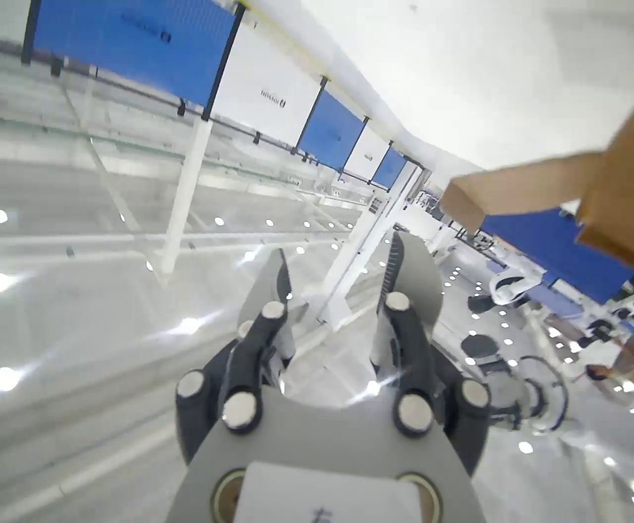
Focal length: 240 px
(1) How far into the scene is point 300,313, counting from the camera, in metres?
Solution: 5.863
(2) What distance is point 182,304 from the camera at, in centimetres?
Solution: 431.5
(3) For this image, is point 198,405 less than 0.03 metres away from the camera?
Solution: No
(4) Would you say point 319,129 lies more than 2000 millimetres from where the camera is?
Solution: Yes
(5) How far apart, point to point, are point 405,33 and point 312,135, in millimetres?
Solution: 3992
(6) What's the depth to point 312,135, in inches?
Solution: 153.5
